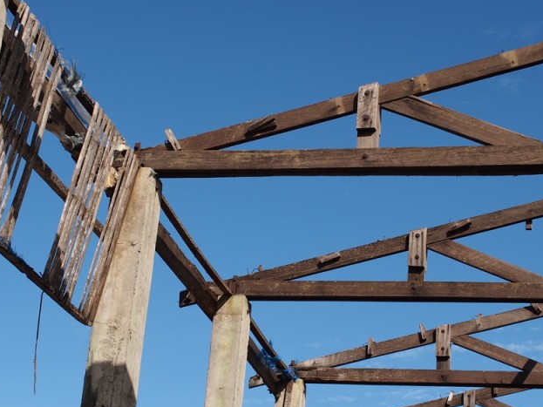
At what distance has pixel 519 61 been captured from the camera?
36.5ft

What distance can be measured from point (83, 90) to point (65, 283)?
1.98 meters

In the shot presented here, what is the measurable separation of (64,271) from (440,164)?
12.6ft

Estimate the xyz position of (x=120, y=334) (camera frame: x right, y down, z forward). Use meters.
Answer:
(-1.57, 1.36, 11.16)

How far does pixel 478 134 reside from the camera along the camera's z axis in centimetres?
1080

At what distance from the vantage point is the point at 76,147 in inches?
434

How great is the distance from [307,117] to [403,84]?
3.67 feet

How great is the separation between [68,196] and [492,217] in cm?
687

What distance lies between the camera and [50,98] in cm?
1022

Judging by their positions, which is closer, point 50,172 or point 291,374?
point 50,172

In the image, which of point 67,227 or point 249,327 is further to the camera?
point 249,327

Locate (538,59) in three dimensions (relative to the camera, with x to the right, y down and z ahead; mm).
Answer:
(2776, -1497, 11022)

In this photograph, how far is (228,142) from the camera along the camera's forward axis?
11.7 m

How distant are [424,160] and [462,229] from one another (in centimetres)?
467

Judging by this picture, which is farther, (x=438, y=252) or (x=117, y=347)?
(x=438, y=252)

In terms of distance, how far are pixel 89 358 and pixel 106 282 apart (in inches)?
32.4

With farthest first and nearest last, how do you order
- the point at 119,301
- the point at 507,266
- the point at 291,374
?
the point at 291,374
the point at 507,266
the point at 119,301

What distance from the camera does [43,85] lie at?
1019cm

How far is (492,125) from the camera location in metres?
10.8

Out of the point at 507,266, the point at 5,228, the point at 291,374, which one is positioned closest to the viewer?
the point at 5,228

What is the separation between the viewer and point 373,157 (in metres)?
10.9

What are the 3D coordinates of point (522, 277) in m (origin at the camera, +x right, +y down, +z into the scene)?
(3.40, 1.00, 14.33)

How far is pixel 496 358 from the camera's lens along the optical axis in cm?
1754
